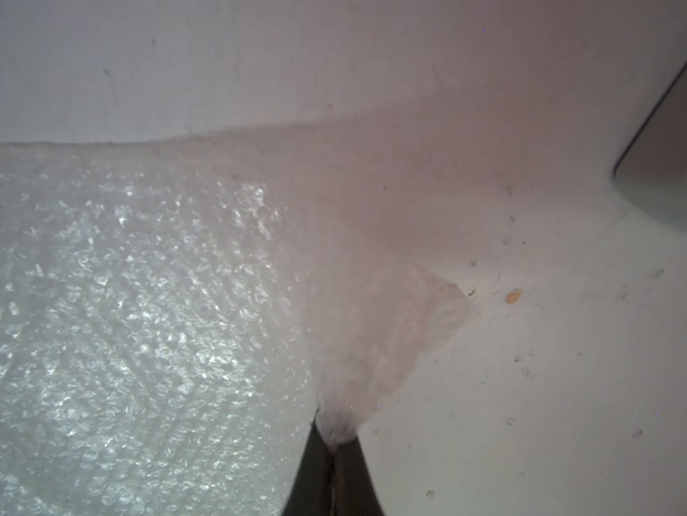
[request] Depth of the spot at pixel [573, 497] from the viewer?
[reply] 19.1 centimeters
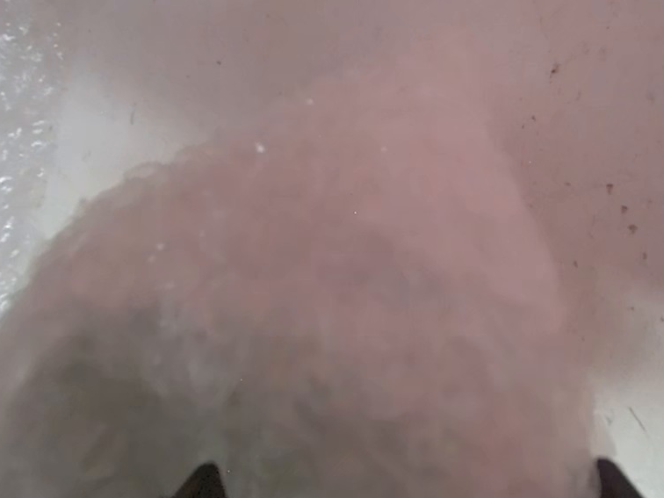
[request] Depth of the spot at pixel [505, 16] from the viewer?
[reply] 15.4 centimeters
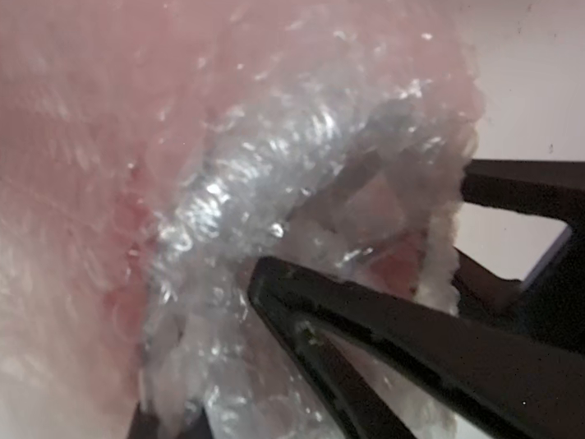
[request] Depth of the spot at pixel [376, 304] from the viewer?
[reply] 13.4 centimeters
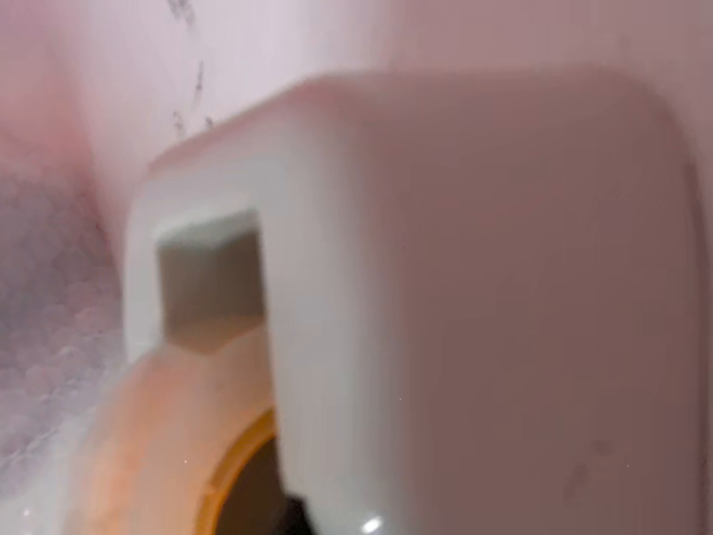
[request] Depth of the spot at pixel [364, 324] from the viewer?
[reply] 7.1 centimeters
